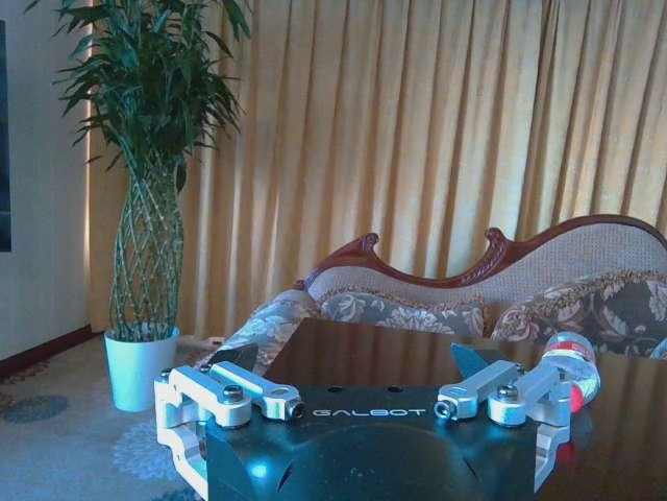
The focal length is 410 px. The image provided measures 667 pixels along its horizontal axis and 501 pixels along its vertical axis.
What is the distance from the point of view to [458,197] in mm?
2382

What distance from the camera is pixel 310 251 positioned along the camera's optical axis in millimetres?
2517

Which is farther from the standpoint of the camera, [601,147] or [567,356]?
[601,147]

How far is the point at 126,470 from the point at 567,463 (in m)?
1.60

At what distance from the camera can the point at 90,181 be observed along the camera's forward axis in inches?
100.57

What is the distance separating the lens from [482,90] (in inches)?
90.42

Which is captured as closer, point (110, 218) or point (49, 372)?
point (49, 372)

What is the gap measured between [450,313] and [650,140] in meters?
1.66

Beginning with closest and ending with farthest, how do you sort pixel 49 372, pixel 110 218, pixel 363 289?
1. pixel 363 289
2. pixel 49 372
3. pixel 110 218

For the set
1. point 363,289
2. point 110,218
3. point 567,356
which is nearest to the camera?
point 567,356

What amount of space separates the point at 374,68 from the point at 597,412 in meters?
2.24

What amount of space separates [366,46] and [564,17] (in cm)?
108.6

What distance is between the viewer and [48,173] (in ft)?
7.42

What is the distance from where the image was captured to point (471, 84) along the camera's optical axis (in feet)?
7.56

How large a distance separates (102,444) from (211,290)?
1.10 metres

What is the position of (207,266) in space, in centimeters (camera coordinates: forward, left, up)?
(255.1, 79.7, -7.6)

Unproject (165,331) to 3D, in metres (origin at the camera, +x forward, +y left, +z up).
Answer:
(1.966, 0.822, -0.370)

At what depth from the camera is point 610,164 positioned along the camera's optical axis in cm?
231.8

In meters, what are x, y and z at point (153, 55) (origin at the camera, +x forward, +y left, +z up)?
(1.686, 0.754, 0.820)

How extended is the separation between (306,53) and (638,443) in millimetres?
2418

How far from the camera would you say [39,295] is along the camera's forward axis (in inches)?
89.42

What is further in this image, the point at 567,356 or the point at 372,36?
the point at 372,36

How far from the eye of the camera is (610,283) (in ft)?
5.22
